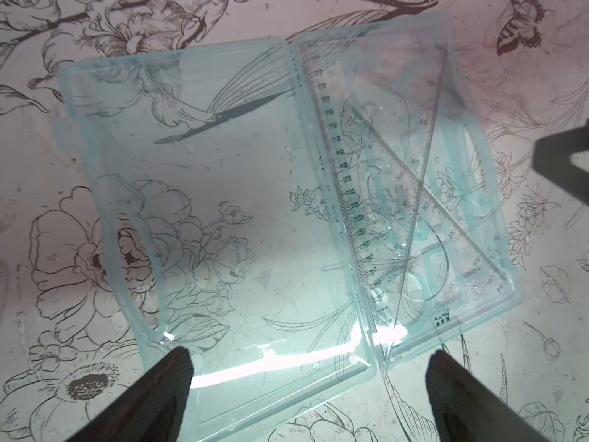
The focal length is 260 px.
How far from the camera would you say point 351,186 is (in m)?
0.208

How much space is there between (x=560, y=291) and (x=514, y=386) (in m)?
0.100

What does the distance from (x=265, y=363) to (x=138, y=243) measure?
12.1 centimetres

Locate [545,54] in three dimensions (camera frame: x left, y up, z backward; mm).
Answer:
(-261, 162, -246)

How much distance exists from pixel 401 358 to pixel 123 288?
217 millimetres

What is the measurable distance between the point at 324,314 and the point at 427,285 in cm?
9.5

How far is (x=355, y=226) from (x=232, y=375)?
0.455 ft

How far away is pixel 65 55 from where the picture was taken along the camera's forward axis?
0.181 m

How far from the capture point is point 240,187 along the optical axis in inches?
7.69

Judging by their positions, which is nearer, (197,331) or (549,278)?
(197,331)

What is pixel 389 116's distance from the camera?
0.707 ft

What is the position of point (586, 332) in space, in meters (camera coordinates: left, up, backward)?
(-0.298, -0.106, -0.241)

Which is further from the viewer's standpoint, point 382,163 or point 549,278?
point 549,278

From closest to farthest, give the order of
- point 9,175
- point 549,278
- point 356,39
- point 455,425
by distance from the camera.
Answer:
point 455,425, point 9,175, point 356,39, point 549,278

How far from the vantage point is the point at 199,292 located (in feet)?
0.618

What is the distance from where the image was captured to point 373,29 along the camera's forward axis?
216mm

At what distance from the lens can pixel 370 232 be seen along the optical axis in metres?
0.209

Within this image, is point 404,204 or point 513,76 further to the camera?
point 513,76

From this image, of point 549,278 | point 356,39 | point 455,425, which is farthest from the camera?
point 549,278

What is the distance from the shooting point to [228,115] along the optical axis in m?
0.196

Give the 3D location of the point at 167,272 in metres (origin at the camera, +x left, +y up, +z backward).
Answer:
(0.088, -0.033, -0.186)

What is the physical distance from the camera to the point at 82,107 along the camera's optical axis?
181 millimetres

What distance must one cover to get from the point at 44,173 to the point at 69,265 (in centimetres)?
5.8
